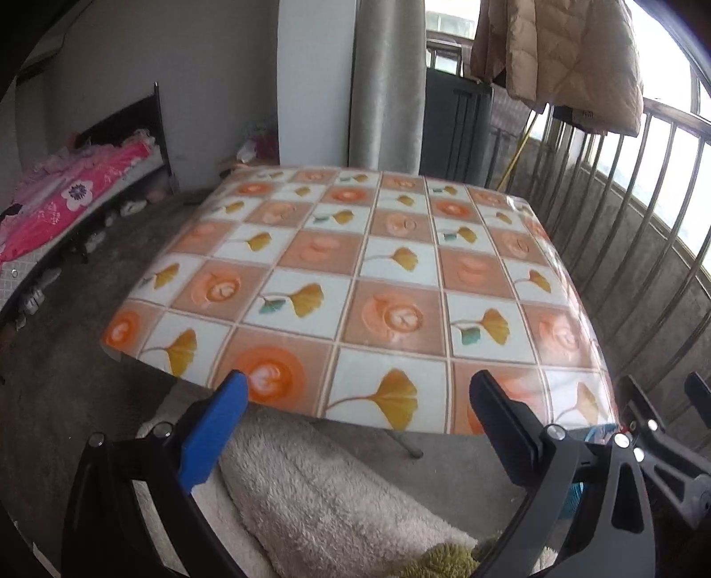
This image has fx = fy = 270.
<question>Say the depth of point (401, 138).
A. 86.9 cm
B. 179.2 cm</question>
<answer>A.</answer>
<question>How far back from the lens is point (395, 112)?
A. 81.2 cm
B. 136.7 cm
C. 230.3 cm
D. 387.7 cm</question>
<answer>A.</answer>
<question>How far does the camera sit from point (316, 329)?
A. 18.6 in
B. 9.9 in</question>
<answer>B.</answer>
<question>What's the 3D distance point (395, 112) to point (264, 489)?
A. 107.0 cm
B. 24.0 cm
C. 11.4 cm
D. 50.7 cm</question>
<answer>A.</answer>
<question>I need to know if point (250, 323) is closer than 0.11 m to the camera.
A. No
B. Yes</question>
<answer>A.</answer>
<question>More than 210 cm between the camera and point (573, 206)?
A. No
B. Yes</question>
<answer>A.</answer>
